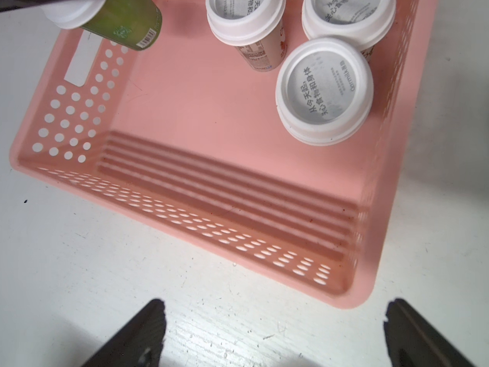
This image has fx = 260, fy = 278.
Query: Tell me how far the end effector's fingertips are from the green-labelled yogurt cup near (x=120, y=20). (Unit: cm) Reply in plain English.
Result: 23.8 centimetres in a straight line.
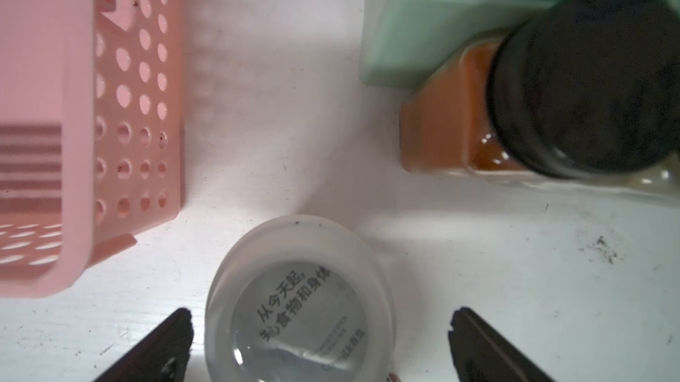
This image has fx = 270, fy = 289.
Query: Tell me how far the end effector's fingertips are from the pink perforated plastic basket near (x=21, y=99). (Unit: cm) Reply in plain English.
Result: 22.2 centimetres in a straight line.
